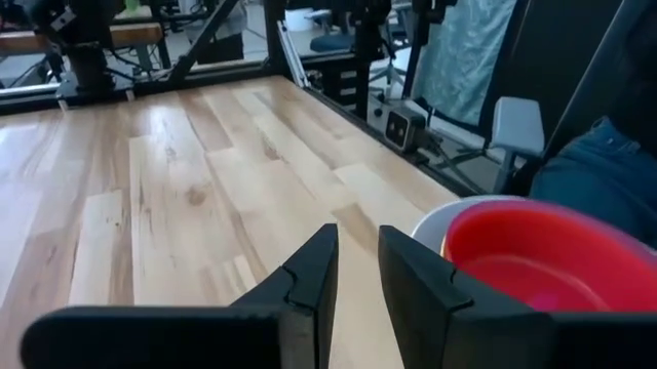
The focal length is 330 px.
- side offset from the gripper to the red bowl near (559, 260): Right 147 mm.
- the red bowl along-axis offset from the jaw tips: 100 mm.
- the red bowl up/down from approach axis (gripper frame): Down 69 mm.
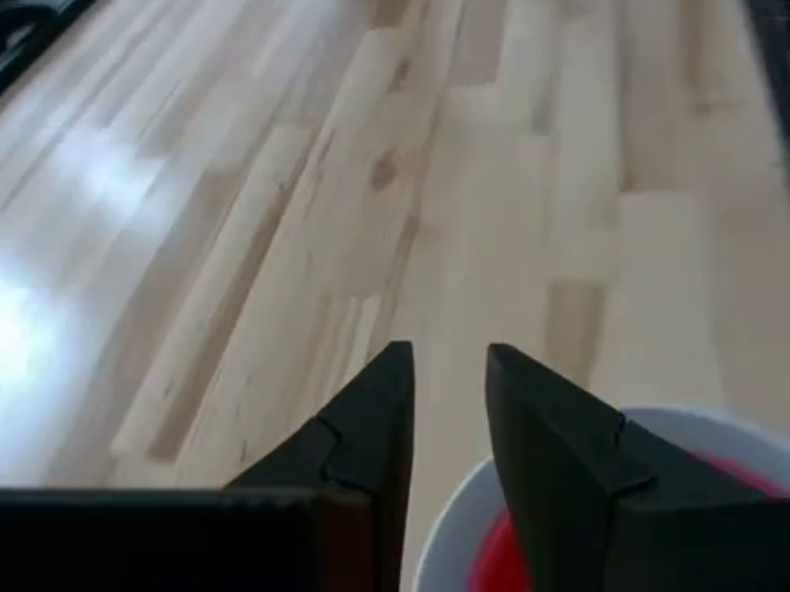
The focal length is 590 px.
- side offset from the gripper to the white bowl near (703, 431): Right 103 mm.
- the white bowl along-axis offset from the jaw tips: 84 mm.
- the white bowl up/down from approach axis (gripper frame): Down 72 mm.
